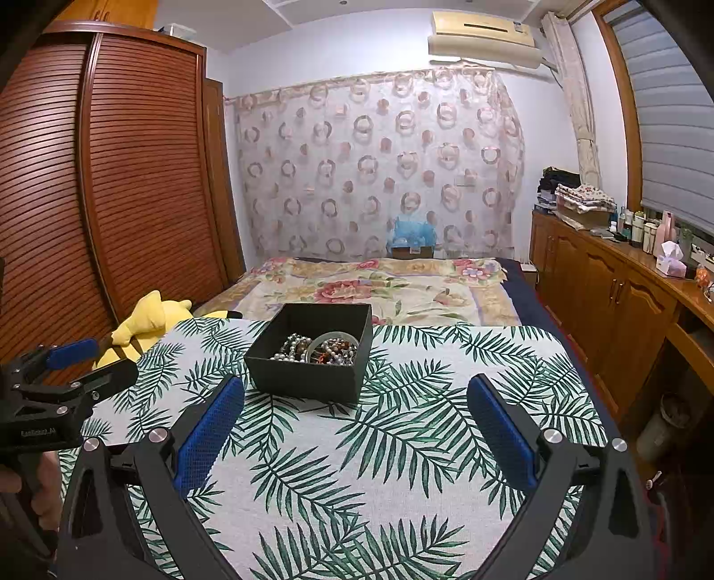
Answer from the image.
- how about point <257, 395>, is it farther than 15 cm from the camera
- Yes.
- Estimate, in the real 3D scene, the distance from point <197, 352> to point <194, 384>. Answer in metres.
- About 0.084 m apart.
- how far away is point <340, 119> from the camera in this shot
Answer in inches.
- Its depth is about 70.3 in.
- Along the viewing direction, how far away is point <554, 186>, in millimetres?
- Roughly 1452 mm from the viewpoint.
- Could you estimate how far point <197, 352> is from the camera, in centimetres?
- It's roughly 39.6 cm from the lens.
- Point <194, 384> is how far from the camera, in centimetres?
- It's roughly 32.7 cm from the lens.
